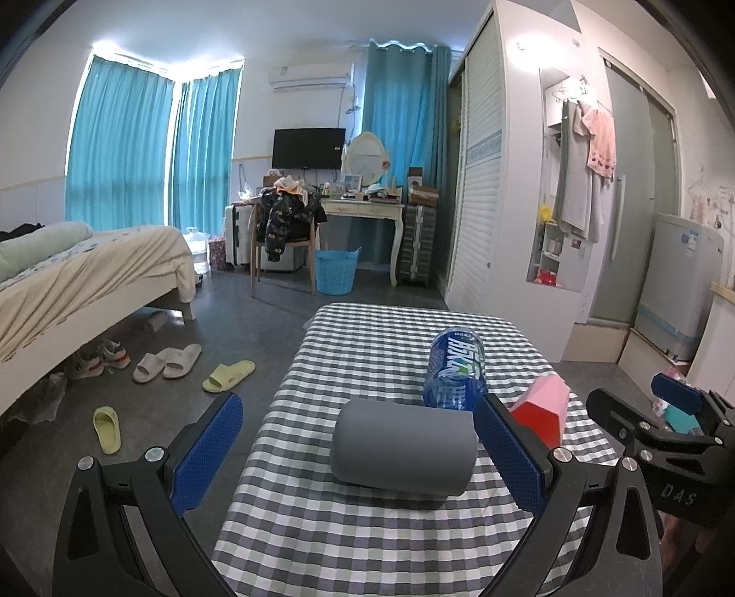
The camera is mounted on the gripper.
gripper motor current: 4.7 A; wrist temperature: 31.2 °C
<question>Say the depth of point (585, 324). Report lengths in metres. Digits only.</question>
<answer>1.27</answer>
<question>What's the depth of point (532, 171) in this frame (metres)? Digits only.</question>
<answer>0.99</answer>
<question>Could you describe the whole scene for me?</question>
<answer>This is a lived-in bedroom with a bed on the left, teal curtains, and a dressing table with a mirror and a dark screen at the back. In front, a table with a black and white checked cloth holds a grey cylinder, a blue can and a pink and red object. Slippers and shoes lie on the grey floor beside the bed.</answer>
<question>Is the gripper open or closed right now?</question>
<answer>The gripper is open.</answer>
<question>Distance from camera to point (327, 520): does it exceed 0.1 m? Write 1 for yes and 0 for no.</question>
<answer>1</answer>
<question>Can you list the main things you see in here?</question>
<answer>Bed, slippers, checked tablecloth, grey cylinder, blue can, curtains, suitcases, air conditioner</answer>
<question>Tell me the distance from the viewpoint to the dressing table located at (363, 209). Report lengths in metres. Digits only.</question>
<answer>2.25</answer>
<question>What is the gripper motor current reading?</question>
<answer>4.7 A</answer>
